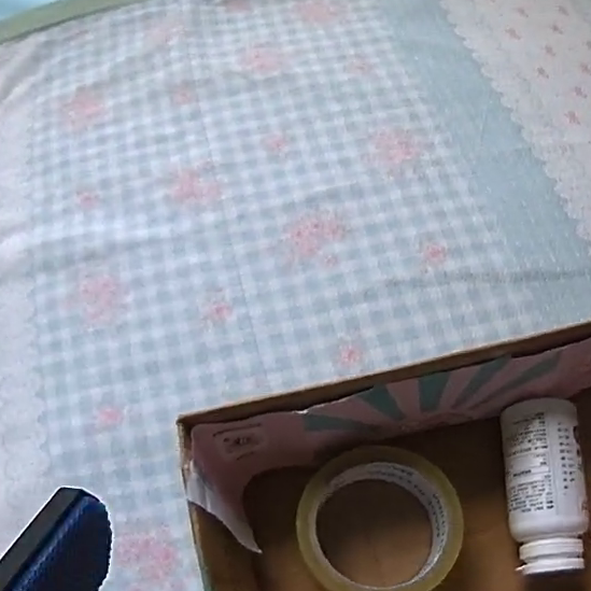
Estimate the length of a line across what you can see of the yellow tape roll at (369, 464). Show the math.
Physical span ≈ 9.4 cm
Opposite edges: (296, 526), (462, 526)
Span in pixels = 462 − 296 = 166 px
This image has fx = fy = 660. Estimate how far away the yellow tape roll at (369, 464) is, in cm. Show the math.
Distance = focal length × physical span ÷ span in pixels = 660 × 9.4 ÷ 166 = 37.4 cm
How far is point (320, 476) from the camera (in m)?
0.37
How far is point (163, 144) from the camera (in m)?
0.53
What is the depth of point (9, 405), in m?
0.42
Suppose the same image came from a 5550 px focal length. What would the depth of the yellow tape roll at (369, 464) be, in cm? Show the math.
Distance = focal length × physical span ÷ span in pixels = 5550 × 9.4 ÷ 166 = 314.3 cm
